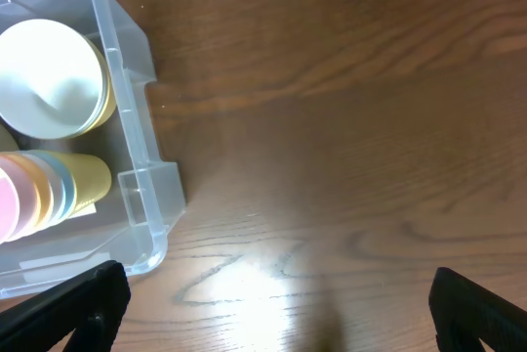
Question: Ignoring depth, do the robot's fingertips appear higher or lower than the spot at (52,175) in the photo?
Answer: Lower.

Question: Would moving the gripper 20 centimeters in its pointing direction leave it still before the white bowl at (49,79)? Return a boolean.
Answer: True

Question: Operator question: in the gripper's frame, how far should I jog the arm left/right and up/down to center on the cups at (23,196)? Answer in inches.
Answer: Left: 7.8 inches; down: 1.8 inches.

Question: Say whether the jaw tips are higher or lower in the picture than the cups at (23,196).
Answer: Lower.

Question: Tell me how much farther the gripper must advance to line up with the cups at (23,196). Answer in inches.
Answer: ~5.7 inches.

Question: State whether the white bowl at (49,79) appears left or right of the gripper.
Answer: Left.

